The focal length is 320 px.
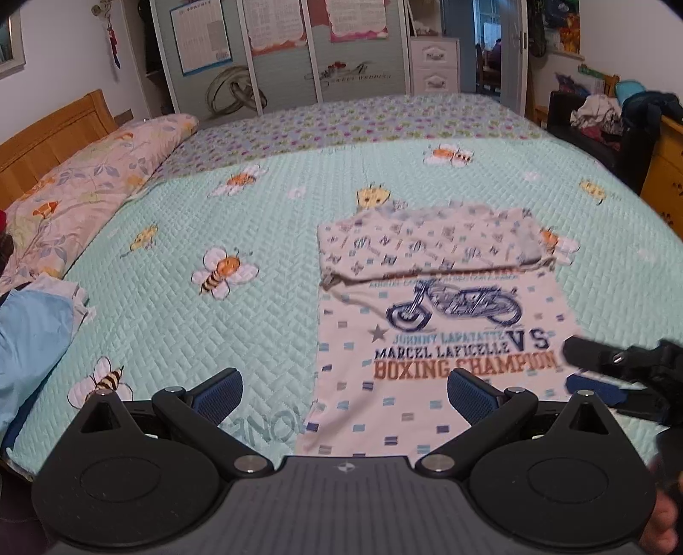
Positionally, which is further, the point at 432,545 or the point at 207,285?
the point at 207,285

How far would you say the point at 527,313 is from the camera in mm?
384

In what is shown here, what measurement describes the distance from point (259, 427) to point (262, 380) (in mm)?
64

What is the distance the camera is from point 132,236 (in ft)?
2.305

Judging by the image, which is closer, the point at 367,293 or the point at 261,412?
the point at 261,412

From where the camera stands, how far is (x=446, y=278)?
0.451m

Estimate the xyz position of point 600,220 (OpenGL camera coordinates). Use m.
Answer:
(0.552, 0.163, -0.514)

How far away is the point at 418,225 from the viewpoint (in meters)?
0.532

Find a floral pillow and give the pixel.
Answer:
(80,192)

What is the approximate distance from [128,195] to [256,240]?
73.6 cm

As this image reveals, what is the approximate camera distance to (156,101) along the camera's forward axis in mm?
2000

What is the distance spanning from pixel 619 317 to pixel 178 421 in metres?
0.541

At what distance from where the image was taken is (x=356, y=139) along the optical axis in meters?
0.953

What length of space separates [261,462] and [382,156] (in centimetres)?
86.0

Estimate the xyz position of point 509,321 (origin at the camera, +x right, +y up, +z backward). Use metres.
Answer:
(0.215, -0.034, -0.382)

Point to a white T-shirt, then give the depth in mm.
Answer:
(444, 342), 374 mm

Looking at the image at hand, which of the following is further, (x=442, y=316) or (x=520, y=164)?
(x=520, y=164)

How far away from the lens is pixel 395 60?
6.244 feet

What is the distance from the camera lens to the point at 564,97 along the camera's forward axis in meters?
1.265

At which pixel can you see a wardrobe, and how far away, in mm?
(281,47), 1790 mm

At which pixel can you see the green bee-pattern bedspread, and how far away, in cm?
(238,307), 46.6 cm

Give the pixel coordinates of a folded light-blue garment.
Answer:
[30,337]
